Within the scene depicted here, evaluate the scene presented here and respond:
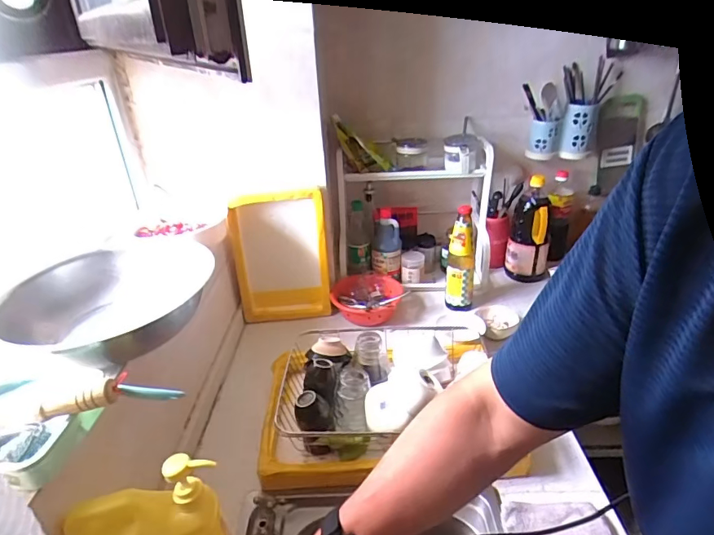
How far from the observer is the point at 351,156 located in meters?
1.230

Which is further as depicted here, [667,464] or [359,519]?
[359,519]

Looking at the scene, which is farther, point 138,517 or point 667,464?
point 138,517

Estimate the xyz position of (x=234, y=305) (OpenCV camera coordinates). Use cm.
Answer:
(-31.0, 9.6, 114.3)

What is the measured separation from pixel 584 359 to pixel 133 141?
104.5 centimetres

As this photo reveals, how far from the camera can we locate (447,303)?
4.047ft

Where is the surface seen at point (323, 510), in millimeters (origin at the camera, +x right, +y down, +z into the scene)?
(-54, 398, 740)

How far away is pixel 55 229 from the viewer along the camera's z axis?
1041mm

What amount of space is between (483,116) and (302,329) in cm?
76.9

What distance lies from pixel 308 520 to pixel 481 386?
48.3cm

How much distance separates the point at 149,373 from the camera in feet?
2.501

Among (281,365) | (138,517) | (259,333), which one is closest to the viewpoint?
(138,517)

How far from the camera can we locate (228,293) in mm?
1120

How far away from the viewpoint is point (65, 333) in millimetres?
688

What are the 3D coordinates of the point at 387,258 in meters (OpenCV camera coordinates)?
(0.086, -0.024, 1.267)

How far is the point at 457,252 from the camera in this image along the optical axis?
112.3cm

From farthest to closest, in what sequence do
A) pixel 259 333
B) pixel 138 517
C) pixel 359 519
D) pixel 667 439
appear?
1. pixel 259 333
2. pixel 138 517
3. pixel 359 519
4. pixel 667 439

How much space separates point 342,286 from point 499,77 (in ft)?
2.286

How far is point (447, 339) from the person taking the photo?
3.226 feet

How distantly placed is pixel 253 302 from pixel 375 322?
326 mm

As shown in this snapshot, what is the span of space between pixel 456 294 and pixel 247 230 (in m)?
0.549

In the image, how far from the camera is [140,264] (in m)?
0.824

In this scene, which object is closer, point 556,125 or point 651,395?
point 651,395
